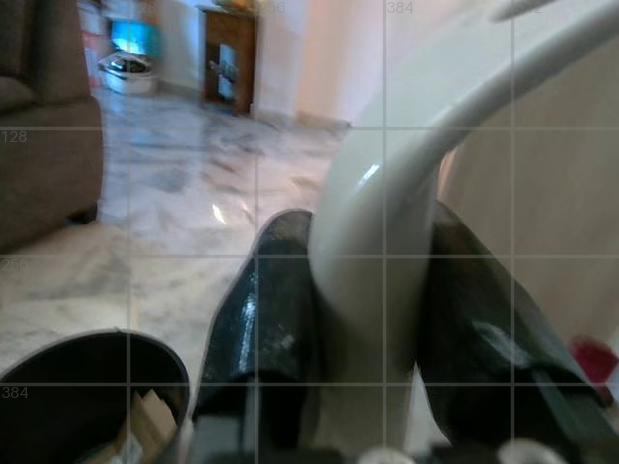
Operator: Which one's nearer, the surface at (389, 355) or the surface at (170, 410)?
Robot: the surface at (389, 355)
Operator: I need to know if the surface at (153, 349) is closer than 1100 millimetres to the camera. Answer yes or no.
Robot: yes
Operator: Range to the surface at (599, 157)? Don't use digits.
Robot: seven hundred fifty-nine millimetres
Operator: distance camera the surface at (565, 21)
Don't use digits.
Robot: sixty-nine millimetres
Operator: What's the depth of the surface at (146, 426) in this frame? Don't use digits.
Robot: six hundred eighty-six millimetres
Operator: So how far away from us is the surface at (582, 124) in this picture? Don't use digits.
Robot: seven hundred fifty-one millimetres
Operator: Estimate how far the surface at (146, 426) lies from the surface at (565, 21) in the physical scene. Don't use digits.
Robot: eight hundred two millimetres
